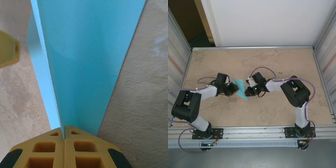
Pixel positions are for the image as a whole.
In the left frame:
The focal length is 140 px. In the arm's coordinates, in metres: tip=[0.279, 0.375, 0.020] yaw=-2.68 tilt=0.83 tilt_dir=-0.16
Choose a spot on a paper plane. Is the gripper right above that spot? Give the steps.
Paper plane: pixel (86, 63)
Going straight down, the gripper lands at: (73, 129)
Offset right in the image ~ 0.015 m
Offset up in the image ~ 0.046 m
Image right, in the arm's axes = (cos(yaw), sin(yaw)) = (cos(-2.68), sin(-2.68)) = (-0.895, -0.445)
Image up, in the arm's axes = (-sin(yaw), cos(yaw)) = (0.445, -0.895)
Move = offset right * image right + offset up * image up = 0.015 * (-0.895, -0.445) + 0.046 * (0.445, -0.895) = (0.007, -0.048) m
Goal = tip + move = (0.279, 0.375) + (0.007, -0.048) = (0.286, 0.327) m
Length of the move = sqrt(0.007**2 + (-0.048)**2) = 0.049 m
Lined up (within 0.02 m)? 0.049 >= 0.02, so no
